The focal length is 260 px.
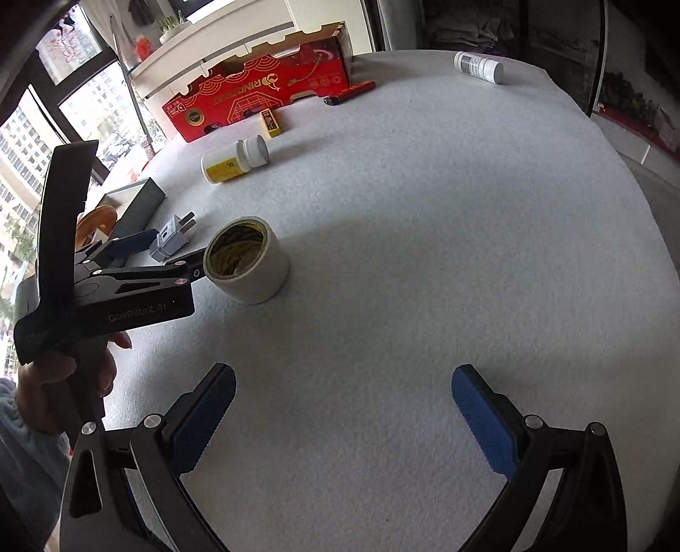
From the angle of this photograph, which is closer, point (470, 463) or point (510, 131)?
point (470, 463)

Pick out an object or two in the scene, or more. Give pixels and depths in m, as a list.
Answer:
- plug [172,238]: 0.191 m

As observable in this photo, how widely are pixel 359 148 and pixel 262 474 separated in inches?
9.92

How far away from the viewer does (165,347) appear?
162 mm

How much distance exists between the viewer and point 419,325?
5.17 inches

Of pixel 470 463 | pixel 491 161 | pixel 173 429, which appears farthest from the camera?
pixel 491 161

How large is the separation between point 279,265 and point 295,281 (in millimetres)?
15

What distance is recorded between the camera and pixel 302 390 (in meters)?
0.129

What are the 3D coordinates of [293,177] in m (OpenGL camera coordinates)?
(-0.043, 0.098, -0.209)

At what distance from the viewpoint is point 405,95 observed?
0.811 feet

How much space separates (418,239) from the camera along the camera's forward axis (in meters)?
0.154

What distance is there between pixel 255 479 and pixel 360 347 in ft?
0.318

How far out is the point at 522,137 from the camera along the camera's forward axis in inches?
7.08

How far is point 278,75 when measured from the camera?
0.829ft

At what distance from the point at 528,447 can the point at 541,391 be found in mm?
68

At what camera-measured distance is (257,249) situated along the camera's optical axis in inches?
6.62

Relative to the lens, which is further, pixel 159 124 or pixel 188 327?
pixel 159 124

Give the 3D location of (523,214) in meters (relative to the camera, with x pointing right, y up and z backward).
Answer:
(0.125, 0.053, -0.145)
